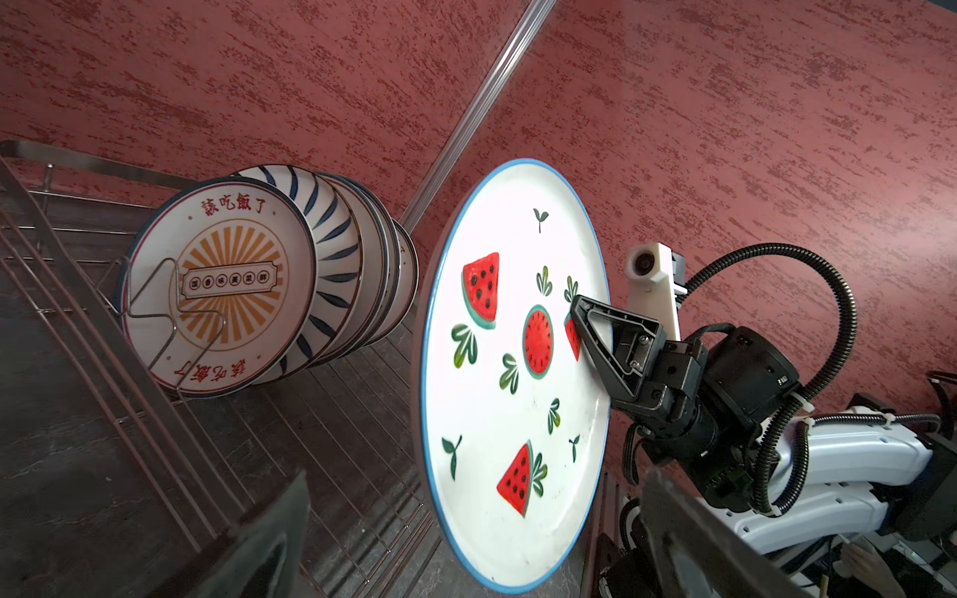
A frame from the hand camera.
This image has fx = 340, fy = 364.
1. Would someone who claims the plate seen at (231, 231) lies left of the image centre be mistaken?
no
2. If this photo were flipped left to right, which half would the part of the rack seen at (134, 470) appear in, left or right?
right
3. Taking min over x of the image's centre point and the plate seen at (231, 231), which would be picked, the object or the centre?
the object
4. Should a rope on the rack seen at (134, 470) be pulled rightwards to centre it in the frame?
yes
